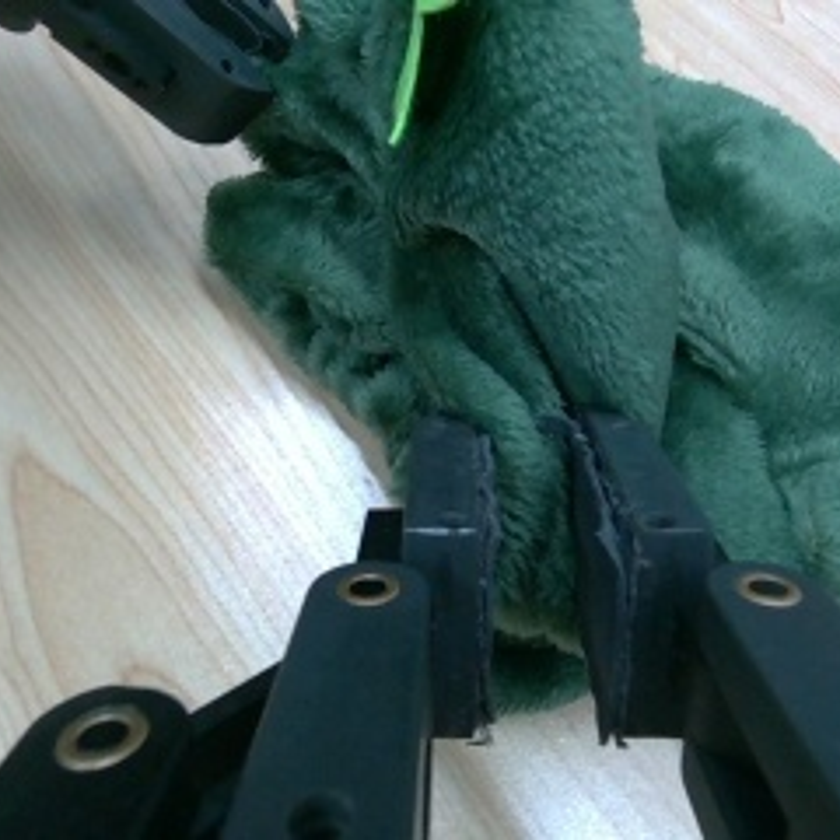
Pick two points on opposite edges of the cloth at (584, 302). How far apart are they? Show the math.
Actual span: about 10.9 cm
Opposite edges: (380, 435), (820, 149)
Span in pixels = sqrt((820 - 380)^2 + (435 - 149)^2) = 525 px
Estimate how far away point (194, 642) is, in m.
0.149
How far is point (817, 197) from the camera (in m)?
0.149
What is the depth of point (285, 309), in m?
0.182
